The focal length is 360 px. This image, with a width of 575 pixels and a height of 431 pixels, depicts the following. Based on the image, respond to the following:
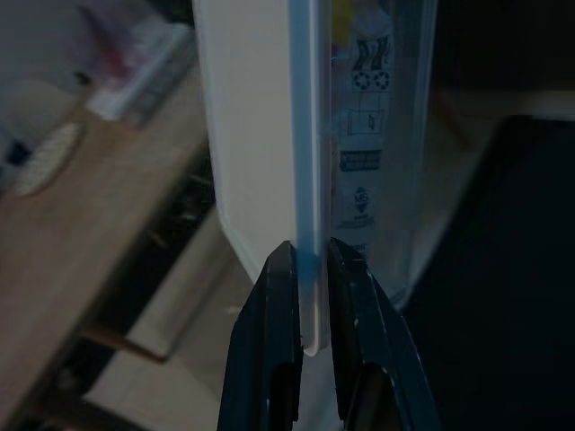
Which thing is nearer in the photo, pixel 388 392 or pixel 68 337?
pixel 388 392

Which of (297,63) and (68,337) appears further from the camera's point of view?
(68,337)

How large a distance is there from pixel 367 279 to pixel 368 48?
6.7cm

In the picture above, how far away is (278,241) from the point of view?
12.7 cm

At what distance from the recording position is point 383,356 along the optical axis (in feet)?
0.214

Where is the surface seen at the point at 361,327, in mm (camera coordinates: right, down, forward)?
(14, 22, 70)

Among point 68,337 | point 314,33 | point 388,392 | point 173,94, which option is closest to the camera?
point 388,392

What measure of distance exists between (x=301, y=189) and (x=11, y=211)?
107.3 cm

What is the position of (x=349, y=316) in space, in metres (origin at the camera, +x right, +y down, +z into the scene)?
(0.013, 0.021, 0.075)

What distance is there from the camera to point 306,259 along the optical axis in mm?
106

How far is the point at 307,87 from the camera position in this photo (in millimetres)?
92

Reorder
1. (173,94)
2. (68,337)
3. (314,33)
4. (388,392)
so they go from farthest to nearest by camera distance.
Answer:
(173,94), (68,337), (314,33), (388,392)

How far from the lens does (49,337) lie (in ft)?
1.576

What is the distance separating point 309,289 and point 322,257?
12mm

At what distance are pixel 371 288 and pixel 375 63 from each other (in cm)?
6.7

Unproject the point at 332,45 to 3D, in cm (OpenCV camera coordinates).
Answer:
(1.2, -4.8, 10.0)

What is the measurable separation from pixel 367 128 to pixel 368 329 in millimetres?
66

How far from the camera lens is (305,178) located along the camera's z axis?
0.324 feet

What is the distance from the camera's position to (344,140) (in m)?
0.112

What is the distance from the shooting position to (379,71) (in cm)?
10.5

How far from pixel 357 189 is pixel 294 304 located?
5.6 cm

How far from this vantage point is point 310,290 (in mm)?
110

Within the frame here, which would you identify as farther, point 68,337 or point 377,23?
point 68,337
